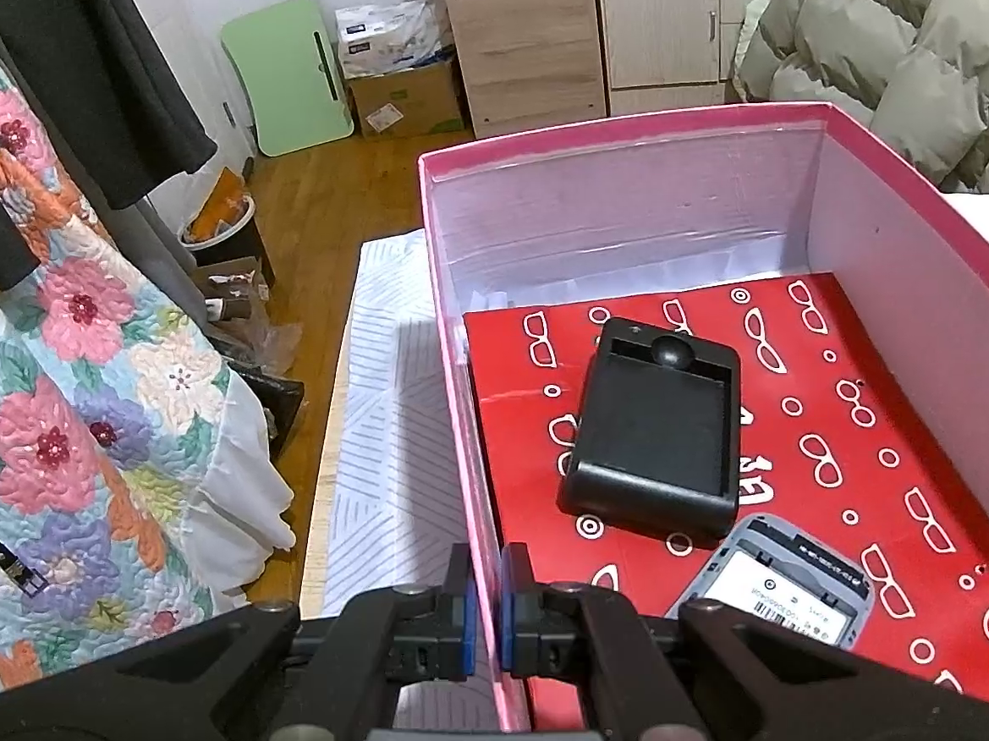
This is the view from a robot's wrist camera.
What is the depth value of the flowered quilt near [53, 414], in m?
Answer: 0.586
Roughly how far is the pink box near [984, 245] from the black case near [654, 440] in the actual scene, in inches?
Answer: 5.9
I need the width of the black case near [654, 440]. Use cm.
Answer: 6.1
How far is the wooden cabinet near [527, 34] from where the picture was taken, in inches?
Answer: 65.8
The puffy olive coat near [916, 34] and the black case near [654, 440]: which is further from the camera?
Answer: puffy olive coat
